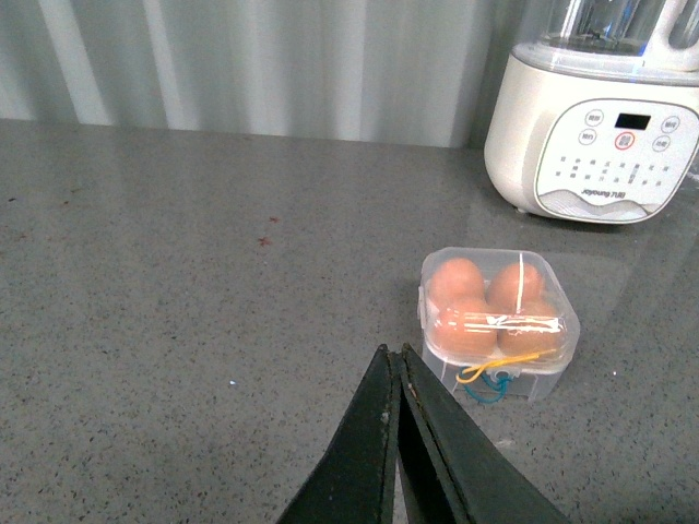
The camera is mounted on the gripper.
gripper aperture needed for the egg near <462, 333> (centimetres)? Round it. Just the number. 4
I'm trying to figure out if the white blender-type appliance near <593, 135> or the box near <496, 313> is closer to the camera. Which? box
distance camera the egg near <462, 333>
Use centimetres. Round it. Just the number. 29
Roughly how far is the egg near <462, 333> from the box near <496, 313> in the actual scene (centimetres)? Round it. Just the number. 3
